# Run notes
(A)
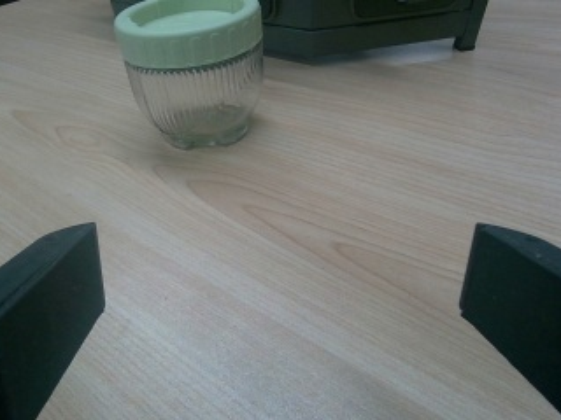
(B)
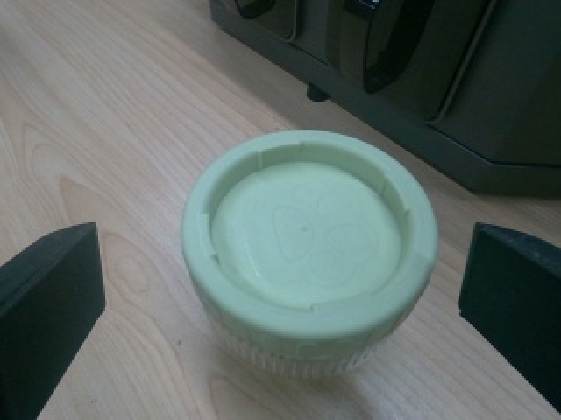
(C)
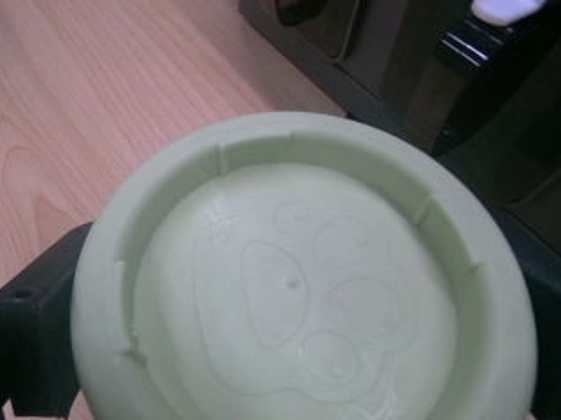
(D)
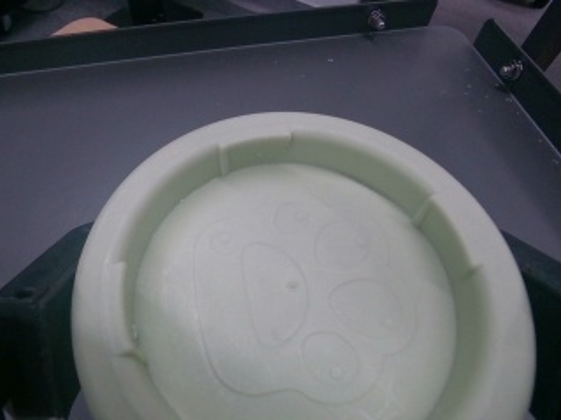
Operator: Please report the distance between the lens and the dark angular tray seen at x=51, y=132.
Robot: 0.180 m
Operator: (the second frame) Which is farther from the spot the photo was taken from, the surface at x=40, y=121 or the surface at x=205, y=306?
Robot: the surface at x=40, y=121
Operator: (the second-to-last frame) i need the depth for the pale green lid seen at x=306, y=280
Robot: 0.072 m
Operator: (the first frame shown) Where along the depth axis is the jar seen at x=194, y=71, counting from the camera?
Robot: 0.185 m
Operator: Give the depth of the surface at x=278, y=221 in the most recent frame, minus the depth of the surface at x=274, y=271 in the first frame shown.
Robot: -0.085 m
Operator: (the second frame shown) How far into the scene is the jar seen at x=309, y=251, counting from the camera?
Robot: 0.122 m
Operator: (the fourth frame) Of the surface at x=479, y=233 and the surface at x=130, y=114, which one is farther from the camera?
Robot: the surface at x=130, y=114
